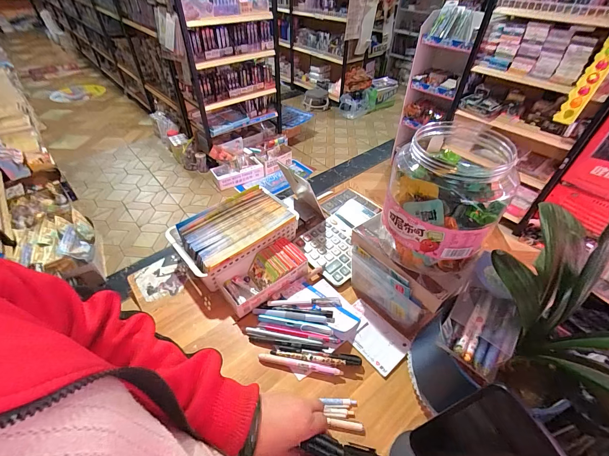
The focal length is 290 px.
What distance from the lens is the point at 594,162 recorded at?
141.7cm

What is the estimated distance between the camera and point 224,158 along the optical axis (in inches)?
88.18

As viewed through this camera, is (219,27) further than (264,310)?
Yes

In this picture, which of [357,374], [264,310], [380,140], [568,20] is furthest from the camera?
[380,140]

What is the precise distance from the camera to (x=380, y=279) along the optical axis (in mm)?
491

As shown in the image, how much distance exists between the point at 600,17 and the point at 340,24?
1741 millimetres

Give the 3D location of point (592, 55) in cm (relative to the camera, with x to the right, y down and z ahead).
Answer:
(116.5, -70.0, 116.8)

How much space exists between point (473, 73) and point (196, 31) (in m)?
1.690

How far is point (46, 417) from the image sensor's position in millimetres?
147

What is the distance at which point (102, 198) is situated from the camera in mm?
2094

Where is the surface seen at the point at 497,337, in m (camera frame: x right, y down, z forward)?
(0.236, 0.134, 0.352)

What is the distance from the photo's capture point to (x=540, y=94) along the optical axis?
139.0 centimetres

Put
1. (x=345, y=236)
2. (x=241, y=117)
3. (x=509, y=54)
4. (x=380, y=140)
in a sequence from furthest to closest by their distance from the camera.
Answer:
(x=380, y=140) > (x=241, y=117) > (x=509, y=54) > (x=345, y=236)

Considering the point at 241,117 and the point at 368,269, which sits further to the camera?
the point at 241,117

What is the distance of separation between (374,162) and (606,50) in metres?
1.367

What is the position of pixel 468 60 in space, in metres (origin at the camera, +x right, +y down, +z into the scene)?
(0.857, -0.877, 1.507)

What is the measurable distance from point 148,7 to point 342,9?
1.389 metres

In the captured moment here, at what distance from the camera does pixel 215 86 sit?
2.027 meters

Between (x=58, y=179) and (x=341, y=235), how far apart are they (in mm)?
2323

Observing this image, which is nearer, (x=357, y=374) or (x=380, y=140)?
(x=357, y=374)

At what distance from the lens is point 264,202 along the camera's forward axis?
662 mm

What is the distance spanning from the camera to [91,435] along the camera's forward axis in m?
0.157

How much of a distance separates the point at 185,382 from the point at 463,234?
0.372 meters
